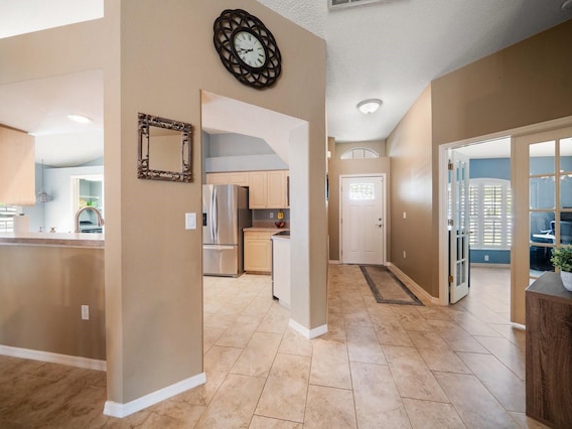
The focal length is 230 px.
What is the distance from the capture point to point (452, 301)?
3.03 meters

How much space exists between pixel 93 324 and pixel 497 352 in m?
3.38

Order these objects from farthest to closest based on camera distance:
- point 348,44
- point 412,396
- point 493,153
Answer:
point 493,153, point 348,44, point 412,396

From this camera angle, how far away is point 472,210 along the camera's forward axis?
17.2ft

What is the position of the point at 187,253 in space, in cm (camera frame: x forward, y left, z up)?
(163, 69, -27)

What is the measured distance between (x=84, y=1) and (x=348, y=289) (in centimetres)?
440

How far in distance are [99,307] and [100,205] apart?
7114 millimetres

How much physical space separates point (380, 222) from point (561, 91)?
3.47 metres

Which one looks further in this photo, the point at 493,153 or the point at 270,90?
the point at 493,153

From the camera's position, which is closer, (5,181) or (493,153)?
(5,181)

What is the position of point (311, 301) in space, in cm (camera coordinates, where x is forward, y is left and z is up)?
(227, -25, -85)

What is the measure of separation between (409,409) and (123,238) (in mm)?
2042

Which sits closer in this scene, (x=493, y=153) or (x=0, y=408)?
(x=0, y=408)

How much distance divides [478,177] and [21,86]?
7.27 m

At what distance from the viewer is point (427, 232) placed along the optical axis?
10.7ft

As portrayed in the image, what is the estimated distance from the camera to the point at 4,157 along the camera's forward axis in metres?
2.43

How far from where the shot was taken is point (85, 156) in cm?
598

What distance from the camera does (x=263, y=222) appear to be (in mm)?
5294

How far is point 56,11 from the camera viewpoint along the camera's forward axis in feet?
6.81

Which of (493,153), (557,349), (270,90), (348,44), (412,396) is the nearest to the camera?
(557,349)

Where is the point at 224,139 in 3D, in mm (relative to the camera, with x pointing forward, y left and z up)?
(5550, 1481, 1796)

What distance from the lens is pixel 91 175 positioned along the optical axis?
603 centimetres

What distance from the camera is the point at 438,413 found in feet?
4.59
